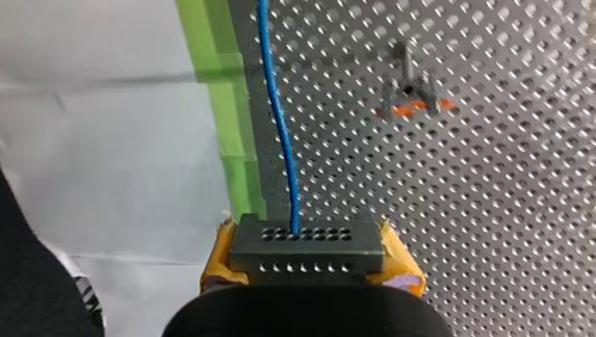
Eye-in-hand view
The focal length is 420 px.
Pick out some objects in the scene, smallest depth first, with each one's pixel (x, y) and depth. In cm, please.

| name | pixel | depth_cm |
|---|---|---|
| green tape strip | [217, 59] | 41.3 |
| white paper sheet | [45, 44] | 44.9 |
| white paper sheet | [121, 173] | 51.0 |
| white paper sheet | [137, 299] | 61.5 |

